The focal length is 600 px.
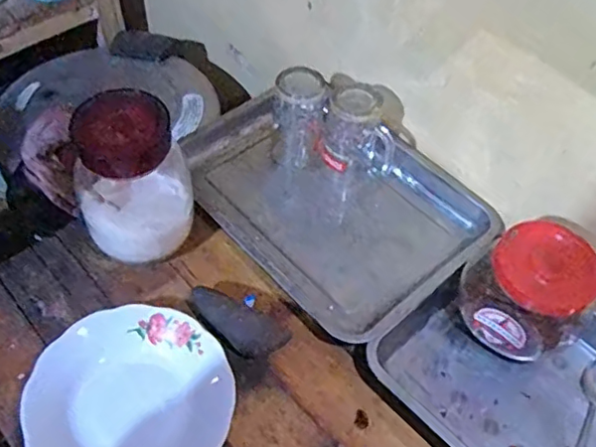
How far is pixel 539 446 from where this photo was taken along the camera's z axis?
64.3 centimetres

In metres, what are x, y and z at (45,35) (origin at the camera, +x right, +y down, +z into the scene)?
(-0.491, -0.366, 1.142)

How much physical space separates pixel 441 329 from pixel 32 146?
57.5 cm

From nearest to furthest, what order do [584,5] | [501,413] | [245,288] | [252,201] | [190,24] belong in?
[584,5]
[501,413]
[245,288]
[252,201]
[190,24]

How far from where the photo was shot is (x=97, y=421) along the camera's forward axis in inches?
24.20

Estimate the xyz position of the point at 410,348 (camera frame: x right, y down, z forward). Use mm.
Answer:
(129, 143, 696)

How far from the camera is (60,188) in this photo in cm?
82.6

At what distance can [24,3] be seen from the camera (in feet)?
3.813

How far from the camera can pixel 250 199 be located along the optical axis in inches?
32.42

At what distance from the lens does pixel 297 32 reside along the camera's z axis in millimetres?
995

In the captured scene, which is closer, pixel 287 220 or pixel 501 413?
pixel 501 413

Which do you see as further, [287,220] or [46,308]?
[287,220]

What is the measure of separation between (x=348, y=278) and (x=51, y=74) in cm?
62.4

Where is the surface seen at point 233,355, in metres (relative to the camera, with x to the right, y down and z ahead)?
(-0.071, 0.146, 0.662)

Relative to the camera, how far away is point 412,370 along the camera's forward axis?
68.2 centimetres

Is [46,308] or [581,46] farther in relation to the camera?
[46,308]

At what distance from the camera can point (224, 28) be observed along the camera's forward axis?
1.130 metres

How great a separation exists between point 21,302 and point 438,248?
52.2cm

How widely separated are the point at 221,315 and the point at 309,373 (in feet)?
0.391

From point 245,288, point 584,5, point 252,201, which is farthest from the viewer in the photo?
point 252,201

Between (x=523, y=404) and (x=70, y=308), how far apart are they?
535mm

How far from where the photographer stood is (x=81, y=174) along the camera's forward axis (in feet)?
2.122

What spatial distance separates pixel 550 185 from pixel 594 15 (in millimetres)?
193
